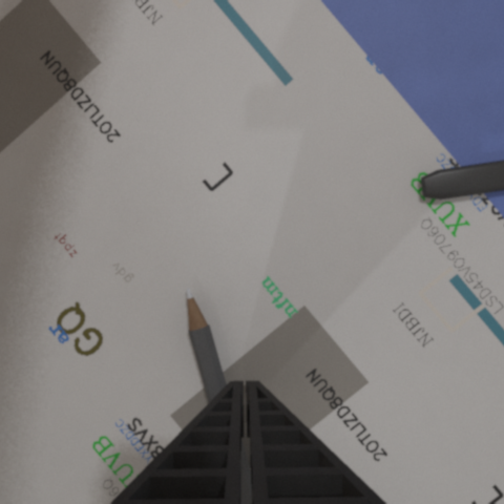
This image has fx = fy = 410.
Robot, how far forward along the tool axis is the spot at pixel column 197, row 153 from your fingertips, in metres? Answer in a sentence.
The remaining forward travel before the fingers are even with the spot at pixel column 197, row 153 is 0.01 m.
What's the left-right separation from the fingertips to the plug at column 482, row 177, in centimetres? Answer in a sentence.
The arm's lateral step to align the jaws with the plug at column 482, row 177 is 9 cm to the right.
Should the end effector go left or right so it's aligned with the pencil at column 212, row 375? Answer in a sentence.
Horizontally, the pencil at column 212, row 375 is offset from the gripper to the left.
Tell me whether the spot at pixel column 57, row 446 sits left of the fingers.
Yes
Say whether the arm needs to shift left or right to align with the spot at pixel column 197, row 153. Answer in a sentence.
To center on the spot at pixel column 197, row 153, the arm must translate left.
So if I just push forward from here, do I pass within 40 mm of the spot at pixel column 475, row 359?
No
